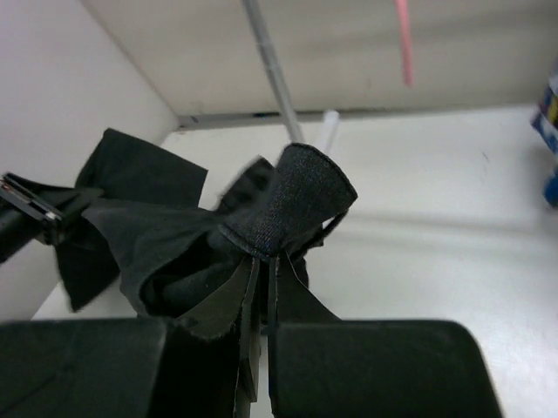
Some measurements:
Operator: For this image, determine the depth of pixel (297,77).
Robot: Estimated at 78.4 centimeters.
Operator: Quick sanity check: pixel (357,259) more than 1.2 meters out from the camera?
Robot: no
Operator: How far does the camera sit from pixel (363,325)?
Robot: The camera is 3.3 centimeters from pixel (363,325).
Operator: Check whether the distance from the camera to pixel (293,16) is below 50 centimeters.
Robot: no
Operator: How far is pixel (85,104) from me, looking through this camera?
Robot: The camera is 84.8 centimeters from pixel (85,104).
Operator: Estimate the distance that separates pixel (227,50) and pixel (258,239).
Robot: 76.6 centimeters or so.
